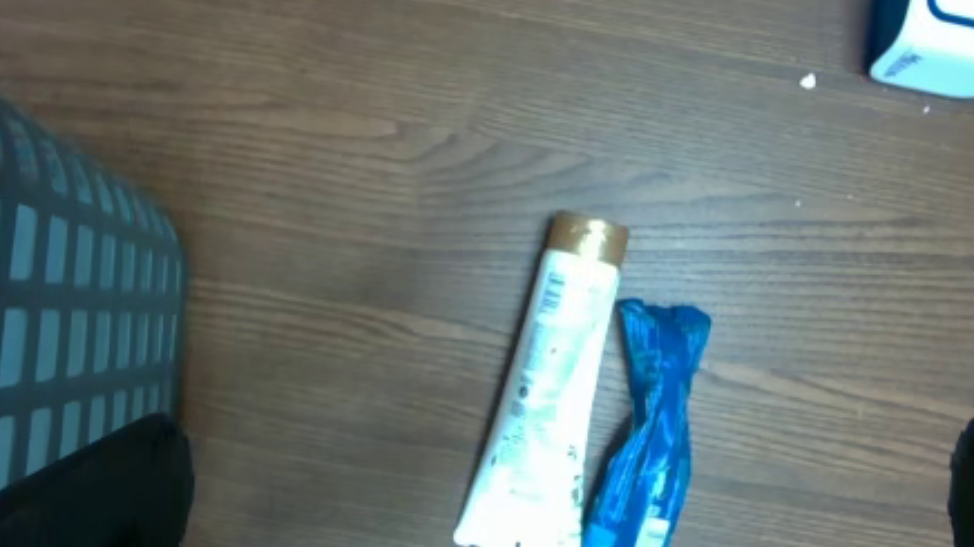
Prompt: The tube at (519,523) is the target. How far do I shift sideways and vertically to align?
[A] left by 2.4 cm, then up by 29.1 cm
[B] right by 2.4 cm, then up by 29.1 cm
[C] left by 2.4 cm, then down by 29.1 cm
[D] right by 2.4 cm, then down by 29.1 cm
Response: C

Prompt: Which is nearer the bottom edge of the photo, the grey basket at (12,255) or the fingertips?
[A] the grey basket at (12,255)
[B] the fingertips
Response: B

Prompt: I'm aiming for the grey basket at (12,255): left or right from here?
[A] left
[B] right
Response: A

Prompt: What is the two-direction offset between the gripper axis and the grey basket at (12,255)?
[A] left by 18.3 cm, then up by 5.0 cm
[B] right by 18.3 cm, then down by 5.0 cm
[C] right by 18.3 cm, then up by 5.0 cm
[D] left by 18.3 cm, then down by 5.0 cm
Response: D

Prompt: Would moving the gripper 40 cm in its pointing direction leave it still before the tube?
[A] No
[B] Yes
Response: A

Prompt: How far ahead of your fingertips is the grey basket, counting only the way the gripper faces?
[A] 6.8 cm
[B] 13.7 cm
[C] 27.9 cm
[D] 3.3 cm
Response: B

